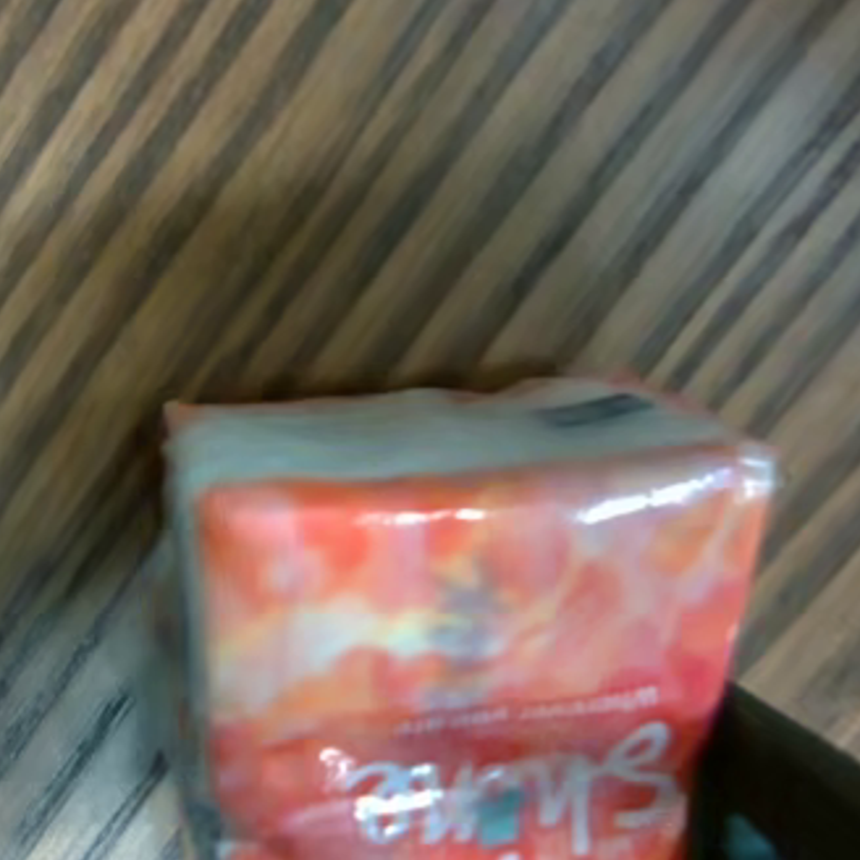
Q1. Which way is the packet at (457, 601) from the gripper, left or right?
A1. right

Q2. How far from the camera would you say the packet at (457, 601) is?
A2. ~0.072 m

